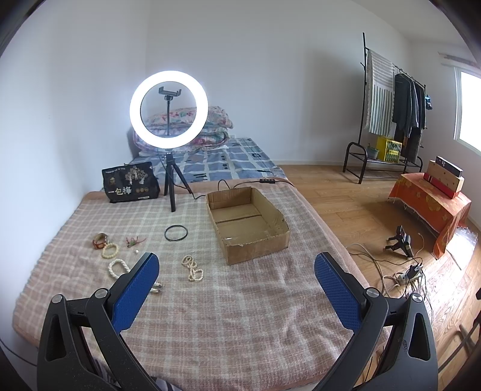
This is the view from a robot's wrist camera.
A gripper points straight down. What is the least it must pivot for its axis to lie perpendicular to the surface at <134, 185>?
About 77 deg
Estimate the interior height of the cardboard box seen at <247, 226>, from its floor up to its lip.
About 2.2 inches
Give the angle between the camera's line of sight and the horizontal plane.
About 28 deg
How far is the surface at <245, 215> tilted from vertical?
About 88 deg
